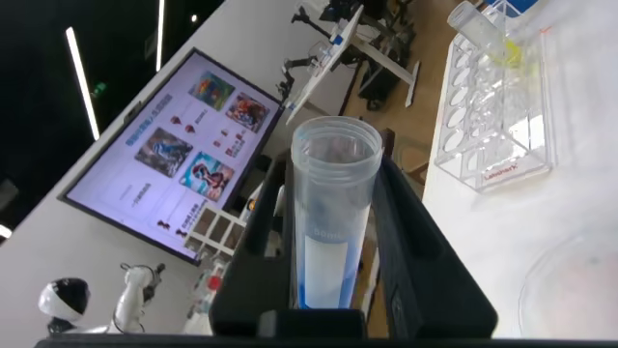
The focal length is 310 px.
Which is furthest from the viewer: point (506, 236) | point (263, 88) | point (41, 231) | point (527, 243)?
point (263, 88)

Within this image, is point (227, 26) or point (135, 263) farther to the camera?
point (227, 26)

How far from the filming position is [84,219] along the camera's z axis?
2561mm

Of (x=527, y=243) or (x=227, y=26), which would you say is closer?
(x=527, y=243)

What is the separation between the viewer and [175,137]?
111.98 inches

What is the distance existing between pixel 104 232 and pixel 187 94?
144.7 cm

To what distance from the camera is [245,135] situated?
3145 mm

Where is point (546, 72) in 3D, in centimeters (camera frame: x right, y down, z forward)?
(28.6, -11.8, 36.4)

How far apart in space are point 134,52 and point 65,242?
12.135 feet

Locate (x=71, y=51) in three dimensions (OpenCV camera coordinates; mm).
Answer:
(-3123, -1635, 4161)

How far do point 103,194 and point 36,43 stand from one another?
273.5 centimetres

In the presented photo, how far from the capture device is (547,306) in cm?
24.0

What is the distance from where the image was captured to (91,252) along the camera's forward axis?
2.50 meters

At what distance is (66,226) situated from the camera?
8.214 feet

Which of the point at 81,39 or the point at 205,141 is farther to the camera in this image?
the point at 81,39

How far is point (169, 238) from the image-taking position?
2.53m

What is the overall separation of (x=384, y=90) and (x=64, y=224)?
301.3 cm

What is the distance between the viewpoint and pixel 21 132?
4149 mm

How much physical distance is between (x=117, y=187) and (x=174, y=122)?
76.2 cm

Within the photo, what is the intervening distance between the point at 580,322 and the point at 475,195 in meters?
0.17

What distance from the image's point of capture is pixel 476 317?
0.07 m

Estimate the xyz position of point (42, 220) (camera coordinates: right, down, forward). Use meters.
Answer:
(-2.089, 0.380, 2.465)

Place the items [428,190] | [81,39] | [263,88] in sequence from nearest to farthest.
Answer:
[428,190] < [263,88] < [81,39]
